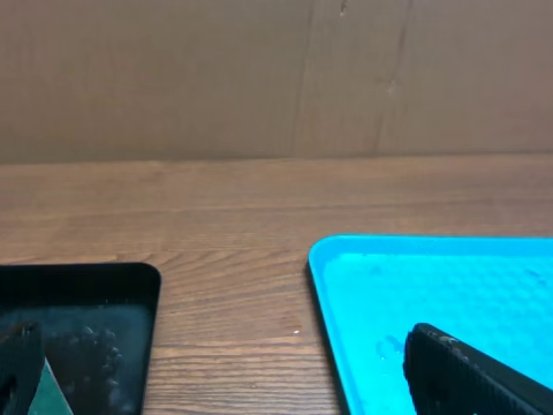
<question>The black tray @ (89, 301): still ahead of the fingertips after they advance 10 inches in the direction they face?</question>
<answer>No</answer>
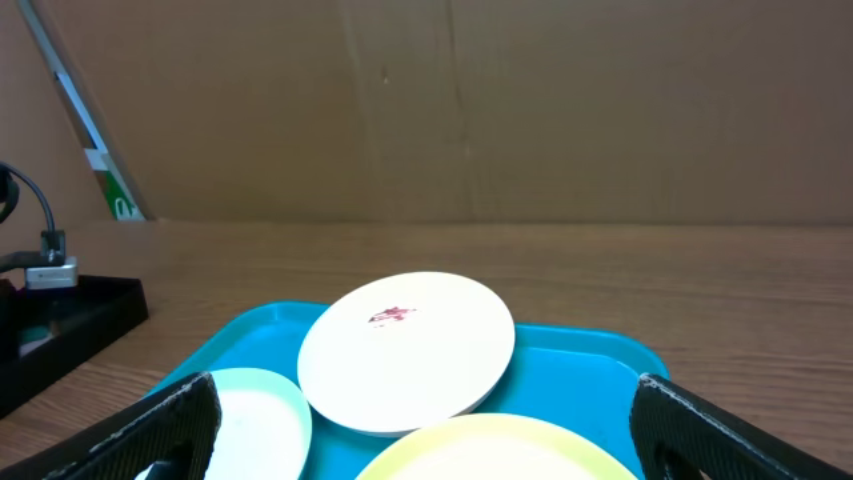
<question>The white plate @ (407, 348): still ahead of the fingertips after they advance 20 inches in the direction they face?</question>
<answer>No</answer>
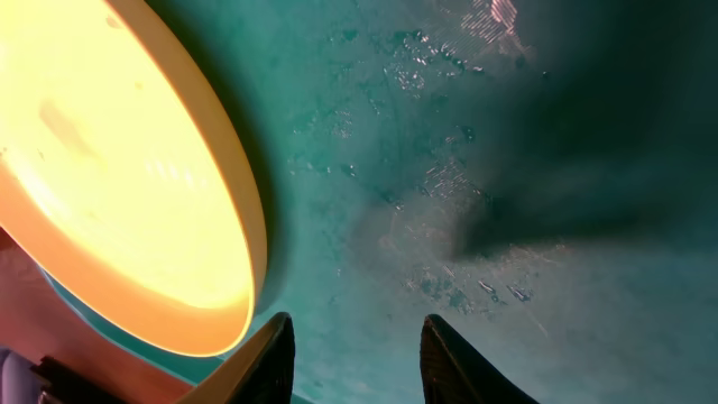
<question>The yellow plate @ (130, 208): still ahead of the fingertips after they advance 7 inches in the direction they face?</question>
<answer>No</answer>
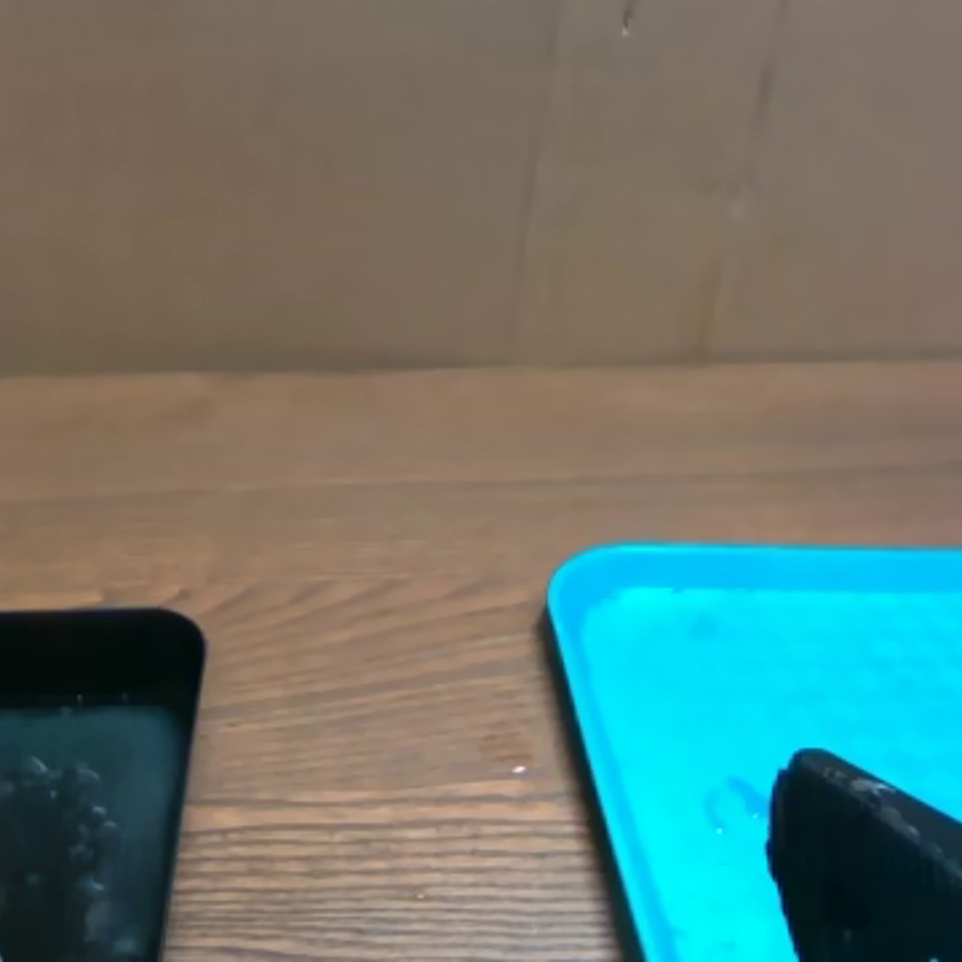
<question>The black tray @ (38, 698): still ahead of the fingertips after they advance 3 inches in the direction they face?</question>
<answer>Yes</answer>
